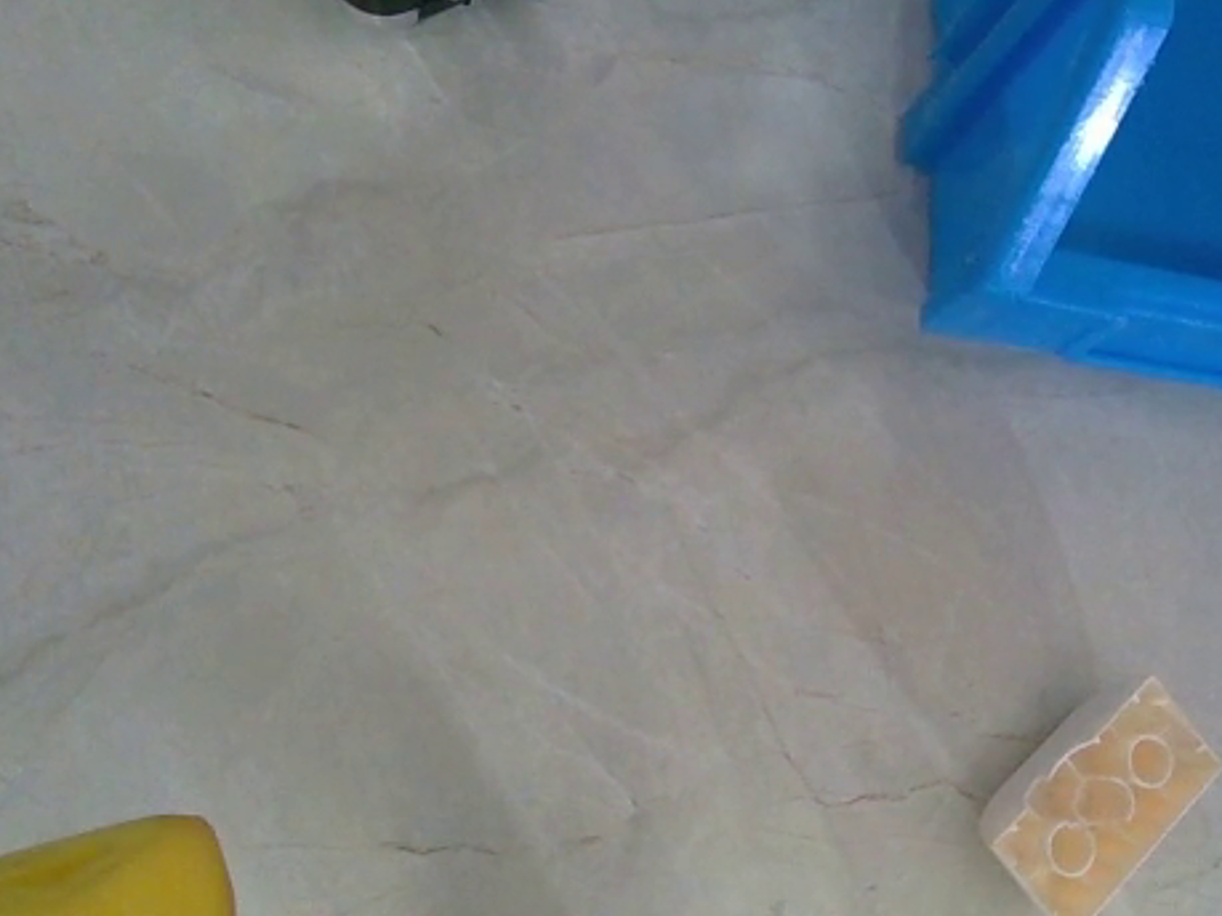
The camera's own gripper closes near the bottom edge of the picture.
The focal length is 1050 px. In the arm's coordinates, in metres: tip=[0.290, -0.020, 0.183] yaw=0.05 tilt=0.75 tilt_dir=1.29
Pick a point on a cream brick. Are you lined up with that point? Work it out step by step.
Cream brick: at (1098, 805)
Where the gripper would land if lowered vertically: (540, 791)
Offset right in the picture ≈ 0.136 m
Offset up in the picture ≈ -0.005 m
Picture right, in the arm's axes = (cos(yaw), sin(yaw)) = (cos(0.05), sin(0.05)) = (0.999, 0.050)
Picture up, in the arm's axes = (-sin(yaw), cos(yaw)) = (-0.050, 0.999)
Move = offset right × picture right + offset up × picture up = 0.136 × (0.999, 0.050) + (-0.005) × (-0.050, 0.999) = (0.136, 0.002) m
Goal = tip + move = (0.290, -0.020) + (0.136, 0.002) = (0.426, -0.018) m
Length of the move = √(0.136² + 0.002²) = 0.136 m
Lined up (within 0.02 m)? 0.136 ≥ 0.02, so no
